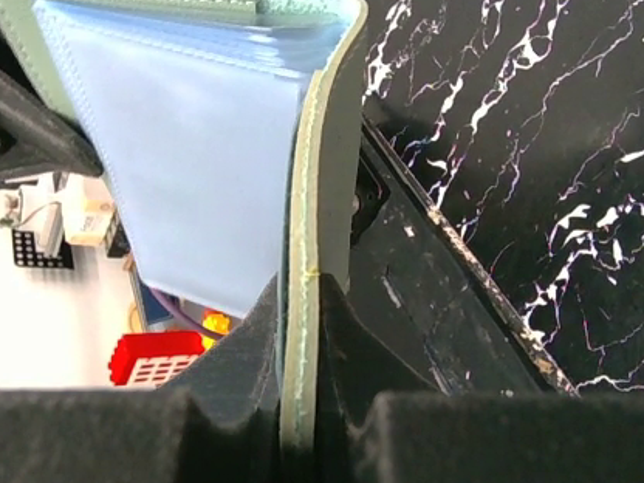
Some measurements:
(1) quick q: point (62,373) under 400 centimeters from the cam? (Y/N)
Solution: Y
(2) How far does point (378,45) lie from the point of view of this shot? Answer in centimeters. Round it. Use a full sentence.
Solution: In camera coordinates, point (378,45) has a depth of 53 centimeters.
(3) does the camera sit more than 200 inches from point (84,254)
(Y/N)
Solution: N
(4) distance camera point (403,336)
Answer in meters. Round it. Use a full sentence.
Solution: The camera sees point (403,336) at a depth of 0.49 meters.
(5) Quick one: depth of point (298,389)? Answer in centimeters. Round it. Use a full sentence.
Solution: Point (298,389) appears at a camera distance of 8 centimeters.
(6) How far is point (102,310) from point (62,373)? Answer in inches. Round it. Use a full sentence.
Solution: The straight-line distance between point (102,310) and point (62,373) is 15 inches.
